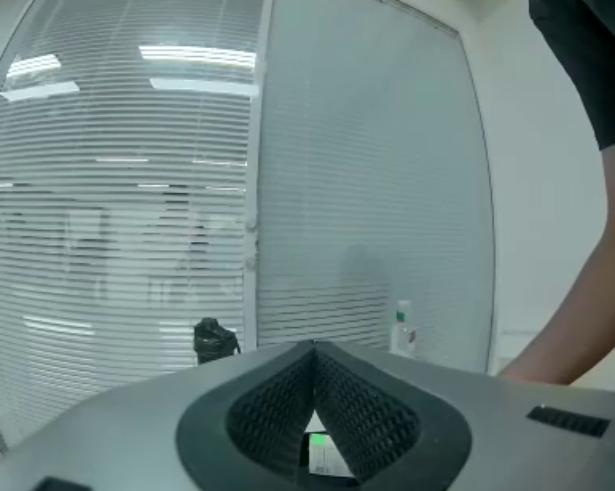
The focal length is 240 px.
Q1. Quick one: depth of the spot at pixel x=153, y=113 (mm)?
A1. 569 millimetres

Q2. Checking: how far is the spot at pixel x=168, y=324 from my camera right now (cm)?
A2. 60.4 centimetres

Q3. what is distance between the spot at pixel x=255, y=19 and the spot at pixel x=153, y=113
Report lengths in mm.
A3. 499 millimetres

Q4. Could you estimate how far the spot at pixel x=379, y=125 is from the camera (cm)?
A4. 78.1 centimetres

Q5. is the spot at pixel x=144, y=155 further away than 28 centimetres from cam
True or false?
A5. true

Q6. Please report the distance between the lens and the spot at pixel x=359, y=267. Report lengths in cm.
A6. 76.5 centimetres

